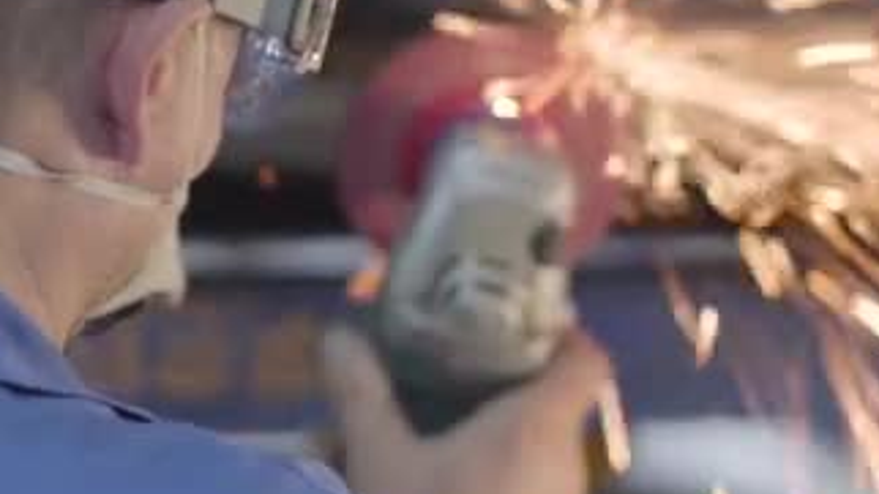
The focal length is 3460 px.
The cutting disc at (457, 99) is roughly 0.13 meters across.
